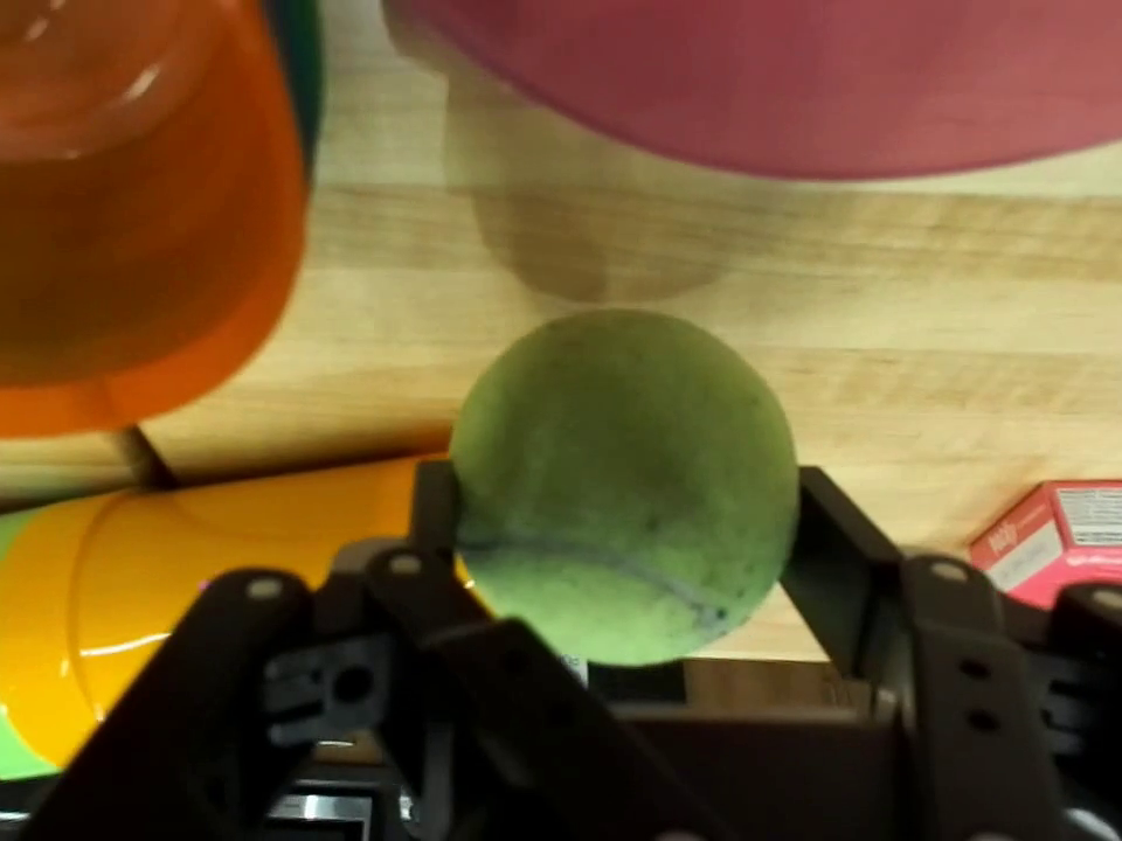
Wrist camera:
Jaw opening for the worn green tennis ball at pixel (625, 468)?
0.059m wide.

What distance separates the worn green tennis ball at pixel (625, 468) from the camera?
0.143m from the camera.

